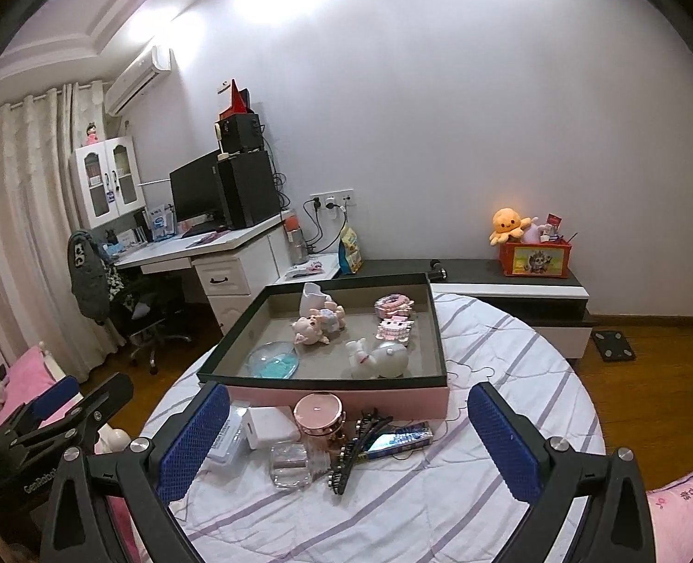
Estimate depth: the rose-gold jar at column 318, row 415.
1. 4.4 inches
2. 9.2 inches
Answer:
2
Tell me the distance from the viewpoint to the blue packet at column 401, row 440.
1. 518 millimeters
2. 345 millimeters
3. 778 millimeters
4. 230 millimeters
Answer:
4
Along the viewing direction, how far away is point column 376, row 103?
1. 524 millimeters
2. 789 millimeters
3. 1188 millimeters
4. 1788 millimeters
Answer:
3
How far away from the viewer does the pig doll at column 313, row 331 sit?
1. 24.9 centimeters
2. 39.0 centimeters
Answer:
2
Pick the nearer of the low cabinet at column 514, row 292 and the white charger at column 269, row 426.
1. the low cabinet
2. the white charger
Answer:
2
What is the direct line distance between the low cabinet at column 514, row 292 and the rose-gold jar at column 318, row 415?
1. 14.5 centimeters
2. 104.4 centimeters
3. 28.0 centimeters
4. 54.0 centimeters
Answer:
2
